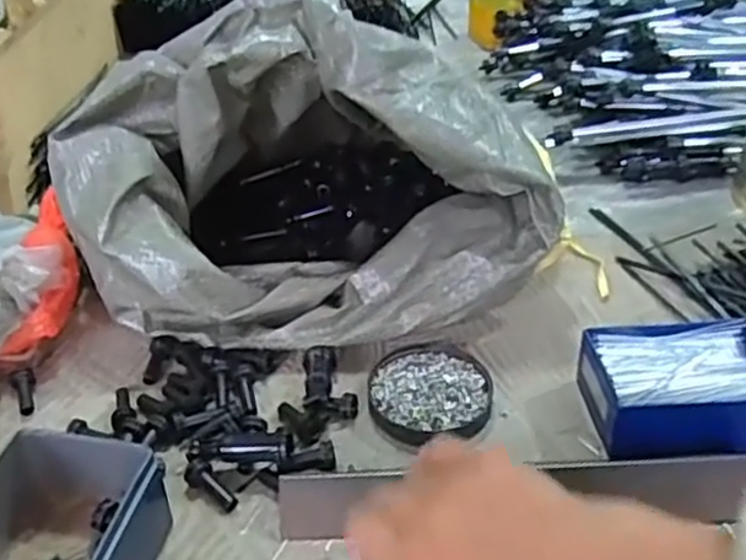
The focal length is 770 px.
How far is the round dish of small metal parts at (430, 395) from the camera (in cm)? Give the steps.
Endpoints: (367, 395), (492, 395)
Physical size ≈ 8.7 cm
Apparent size = 492 - 367 = 125 px
Distance = focal length · physical size / apparent size = 770 · 8.7 / 125 = 53.6 cm
